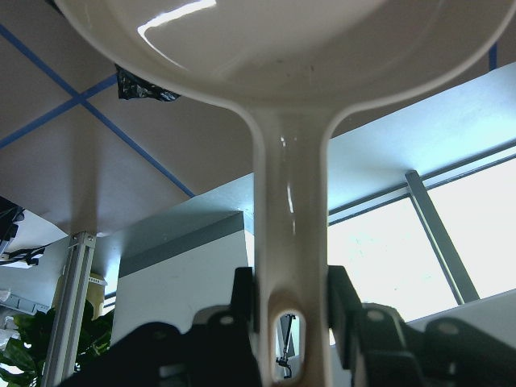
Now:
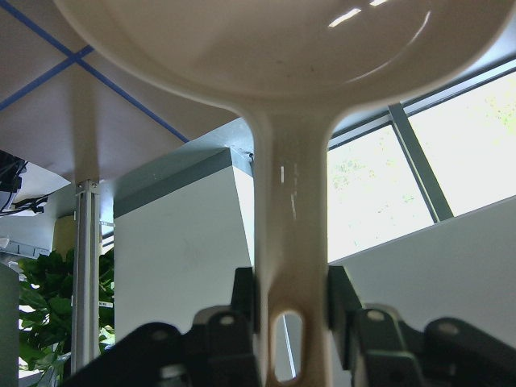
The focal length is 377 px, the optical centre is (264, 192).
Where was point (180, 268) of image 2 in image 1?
hidden
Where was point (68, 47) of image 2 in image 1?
[73, 87]
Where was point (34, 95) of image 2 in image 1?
[34, 136]
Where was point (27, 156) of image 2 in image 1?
[22, 202]
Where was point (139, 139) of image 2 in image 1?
[142, 190]
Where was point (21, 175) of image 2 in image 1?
[17, 223]
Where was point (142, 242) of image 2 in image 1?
[144, 305]
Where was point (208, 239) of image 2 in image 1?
hidden
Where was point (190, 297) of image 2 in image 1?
hidden
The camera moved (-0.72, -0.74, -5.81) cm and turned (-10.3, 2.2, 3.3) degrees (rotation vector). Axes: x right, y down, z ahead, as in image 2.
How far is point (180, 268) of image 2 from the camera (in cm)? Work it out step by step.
In image 1: hidden, so can't triangulate
Estimated depth ≈ 186.8 cm
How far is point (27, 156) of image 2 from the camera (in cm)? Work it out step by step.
In image 1: (22, 202)
Lens distortion: small
Without the rotation = (22, 202) rotated by (10.3, -2.2, -3.3) degrees = (-2, 148)
Parallax in x = -2 − 27 = -29 px
Pixels from centre = -2 − 264 = -266 px
Depth = (focal length × move right − pixels from centre × move ahead) / parallax = (377 × (-0.72) − (-266) × (-5.81)) / (-29) = (-271.44 − 1545.46) / (-29) = -1816.9 / (-29) = 62.7 cm
